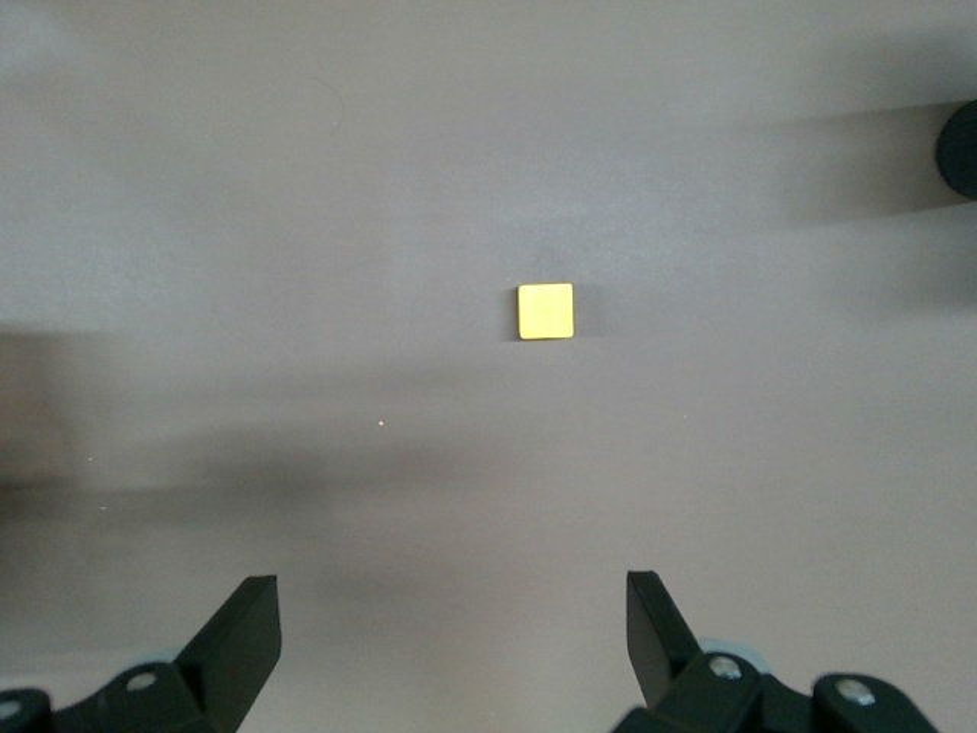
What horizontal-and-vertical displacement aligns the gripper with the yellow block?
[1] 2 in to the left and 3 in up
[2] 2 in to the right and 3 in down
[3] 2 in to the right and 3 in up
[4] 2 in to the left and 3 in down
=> [3]
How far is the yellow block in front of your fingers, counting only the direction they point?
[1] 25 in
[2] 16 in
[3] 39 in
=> [2]
